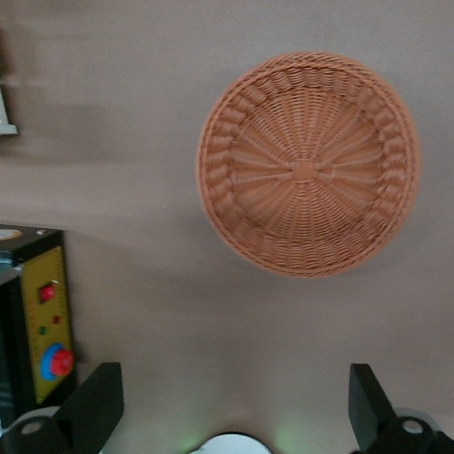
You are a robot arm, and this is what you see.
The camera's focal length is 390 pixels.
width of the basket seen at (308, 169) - 0.288 m.
